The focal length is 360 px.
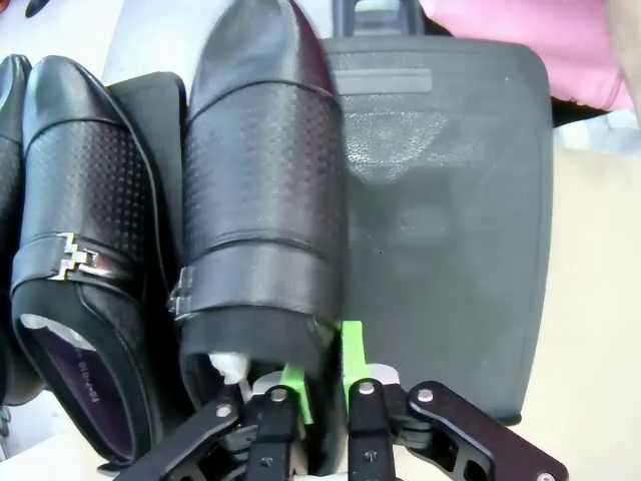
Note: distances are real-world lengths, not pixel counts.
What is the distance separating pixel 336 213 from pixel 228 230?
0.04 metres

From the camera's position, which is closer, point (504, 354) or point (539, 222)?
point (539, 222)

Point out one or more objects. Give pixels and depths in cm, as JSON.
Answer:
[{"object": "buckled shoe", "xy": [85, 262], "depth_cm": 14.7}]

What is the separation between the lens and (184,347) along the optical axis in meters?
0.14

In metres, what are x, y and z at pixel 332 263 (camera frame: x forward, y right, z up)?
(0.145, 0.004, -0.006)

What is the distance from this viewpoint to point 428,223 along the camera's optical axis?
199mm

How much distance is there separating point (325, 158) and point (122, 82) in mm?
156

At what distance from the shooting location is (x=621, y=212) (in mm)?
265

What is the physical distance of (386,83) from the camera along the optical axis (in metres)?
0.18

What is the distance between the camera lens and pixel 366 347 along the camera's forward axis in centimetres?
22.2

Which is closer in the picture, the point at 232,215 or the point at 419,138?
the point at 232,215

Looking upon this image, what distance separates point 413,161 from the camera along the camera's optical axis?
0.630 ft

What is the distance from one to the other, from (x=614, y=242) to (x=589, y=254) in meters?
0.04

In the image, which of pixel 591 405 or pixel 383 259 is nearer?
pixel 383 259

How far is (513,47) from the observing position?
169 mm

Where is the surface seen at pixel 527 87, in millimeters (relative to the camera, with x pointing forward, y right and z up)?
(172, 119, 92)

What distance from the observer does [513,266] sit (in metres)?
0.20

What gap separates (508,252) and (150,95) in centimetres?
23.8
